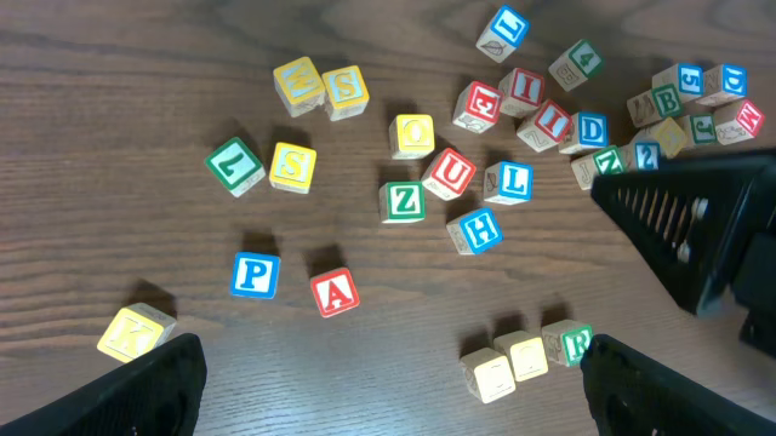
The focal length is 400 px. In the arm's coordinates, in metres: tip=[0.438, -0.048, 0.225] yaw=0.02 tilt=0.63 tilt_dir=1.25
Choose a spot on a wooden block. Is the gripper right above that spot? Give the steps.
Wooden block: pixel (483, 363)
Going straight down, the gripper lands at: (324, 299)
Gap right in the picture ≈ 0.126 m
Gap up in the picture ≈ -0.052 m
Picture right, in the arm's axes = (cos(yaw), sin(yaw)) = (cos(0.02), sin(0.02)) = (1.000, 0.020)
Picture up, in the arm's axes = (-sin(yaw), cos(yaw)) = (-0.020, 1.000)
Move = gap right * picture right + gap up * picture up = 0.126 * (1.000, 0.020) + (-0.052) * (-0.020, 1.000) = (0.127, -0.049) m
New position = tip + move = (0.438, -0.048) + (0.127, -0.049) = (0.565, -0.097) m
Length of the move = sqrt(0.127^2 + (-0.049)^2) = 0.136 m
Lined up (within 0.02 m)? 0.136 >= 0.02, so no
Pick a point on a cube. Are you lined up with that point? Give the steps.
Cube: pixel (292, 170)
Going straight down, the gripper lands at: (324, 299)
Gap right in the picture ≈ -0.026 m
Gap up in the picture ≈ 0.095 m
Picture right, in the arm's axes = (cos(yaw), sin(yaw)) = (cos(0.02), sin(0.02)) = (1.000, 0.020)
Picture up, in the arm's axes = (-sin(yaw), cos(yaw)) = (-0.020, 1.000)
Move = gap right * picture right + gap up * picture up = -0.026 * (1.000, 0.020) + 0.095 * (-0.020, 1.000) = (-0.028, 0.094) m
New position = tip + move = (0.438, -0.048) + (-0.028, 0.094) = (0.410, 0.046) m
Length of the move = sqrt((-0.028)^2 + 0.094^2) = 0.098 m
Lined up (within 0.02 m)? 0.098 >= 0.02, so no
